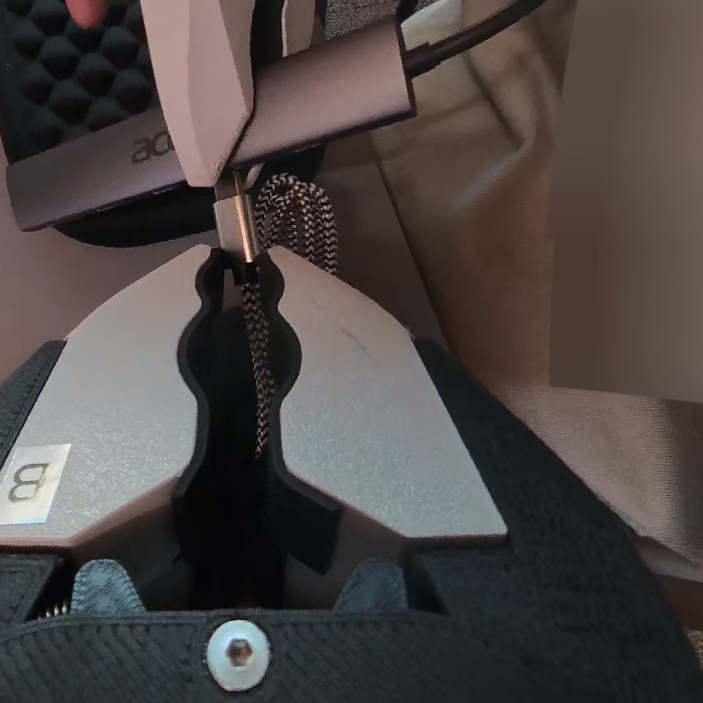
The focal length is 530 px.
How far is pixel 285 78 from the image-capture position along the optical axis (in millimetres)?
113

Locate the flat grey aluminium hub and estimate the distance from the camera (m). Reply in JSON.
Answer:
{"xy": [331, 99], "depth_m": 0.112}

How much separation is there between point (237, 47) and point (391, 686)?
0.11 m

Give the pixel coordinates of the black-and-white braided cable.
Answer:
(260, 352)

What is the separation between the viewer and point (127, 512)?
0.211 ft

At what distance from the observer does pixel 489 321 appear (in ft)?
0.67

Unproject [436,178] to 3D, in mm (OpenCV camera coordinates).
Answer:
(30, -69, 208)

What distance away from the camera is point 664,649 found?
6.5 centimetres

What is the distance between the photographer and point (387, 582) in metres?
0.06

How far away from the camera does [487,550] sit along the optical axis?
0.07m

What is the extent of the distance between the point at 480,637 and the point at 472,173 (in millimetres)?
175

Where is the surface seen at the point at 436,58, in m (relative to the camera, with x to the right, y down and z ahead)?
(0.017, -0.064, 0.113)

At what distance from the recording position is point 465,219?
7.82 inches

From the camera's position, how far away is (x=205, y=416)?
78 mm
